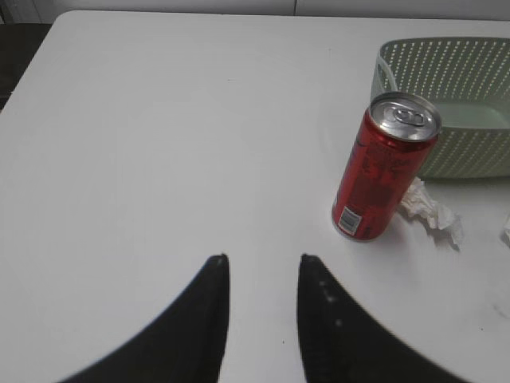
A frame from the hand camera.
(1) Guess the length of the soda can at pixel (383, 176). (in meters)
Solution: 0.139 m.
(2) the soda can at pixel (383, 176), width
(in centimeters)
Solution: 5.2 cm.
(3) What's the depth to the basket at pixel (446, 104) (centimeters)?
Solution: 49.2 cm.
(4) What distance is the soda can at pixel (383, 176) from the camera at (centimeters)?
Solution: 30.1 cm.
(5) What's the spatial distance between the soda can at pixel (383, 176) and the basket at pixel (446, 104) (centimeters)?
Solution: 25.5 cm.
